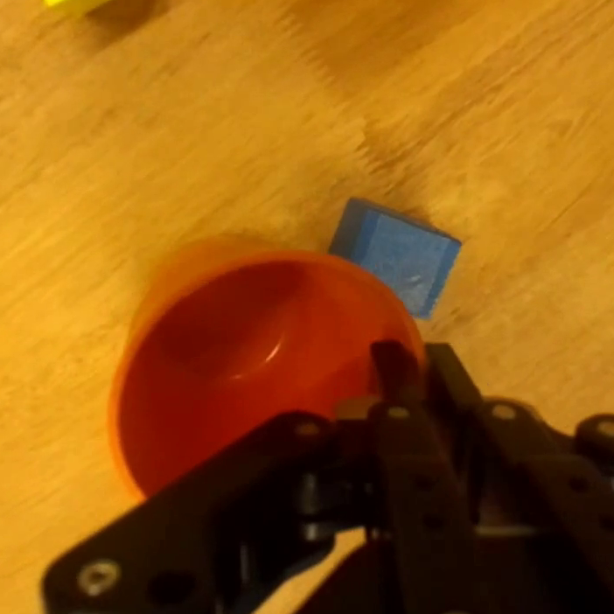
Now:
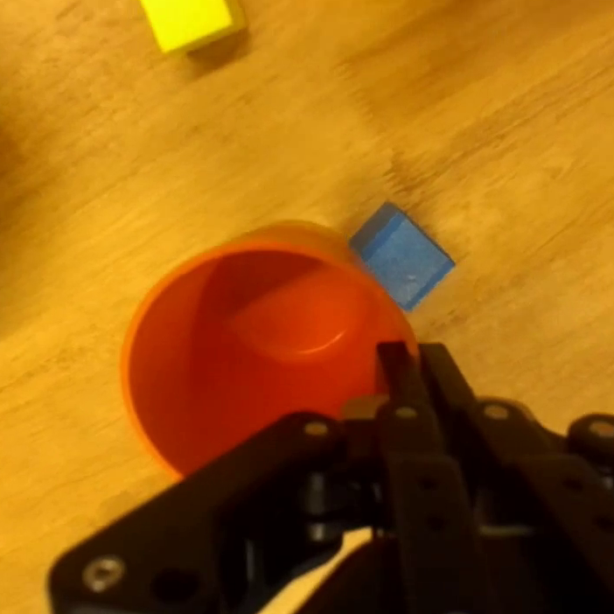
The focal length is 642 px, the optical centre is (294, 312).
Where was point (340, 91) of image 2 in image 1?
[291, 47]
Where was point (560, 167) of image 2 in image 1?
[568, 121]
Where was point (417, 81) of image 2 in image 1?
[386, 27]
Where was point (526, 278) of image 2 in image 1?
[539, 261]
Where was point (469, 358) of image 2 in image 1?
[480, 365]
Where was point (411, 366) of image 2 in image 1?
on the gripper
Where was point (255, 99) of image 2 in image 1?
[183, 66]
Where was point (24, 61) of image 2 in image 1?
out of view
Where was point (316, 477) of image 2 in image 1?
on the gripper
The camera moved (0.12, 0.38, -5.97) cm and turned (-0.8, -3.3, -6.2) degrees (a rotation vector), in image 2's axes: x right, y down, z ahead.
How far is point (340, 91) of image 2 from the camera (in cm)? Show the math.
Match in image 1: (291, 47)
Lens distortion: small
With the camera's turn undone = (291, 47) rotated by (0.8, 3.3, 6.2) degrees = (357, 39)
Parallax in y = 39 - 91 = -52 px
Pixels from centre = 39 - 312 = -273 px
Depth = (focal length * move down - pixels from centre * move ahead) / parallax = (642 * 0.38 - (-273) * (-5.97)) / (-52) = (243.96 - 1629.81) / (-52) = -1385.85 / (-52) = 26.7 cm
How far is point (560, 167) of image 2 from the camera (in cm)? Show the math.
Match in image 1: (568, 121)
Lens distortion: small
With the camera's turn undone = (568, 121) rotated by (0.8, 3.3, 6.2) degrees = (634, 140)
Parallax in x = 634 - 560 = 74 px
Pixels from centre = 634 - 294 = 340 px
Depth = (focal length * move right - pixels from centre * move ahead) / parallax = (642 * 0.12 - 340 * (-5.97)) / 74 = (77.04 - (-2029.8)) / 74 = 2106.84 / 74 = 28.5 cm
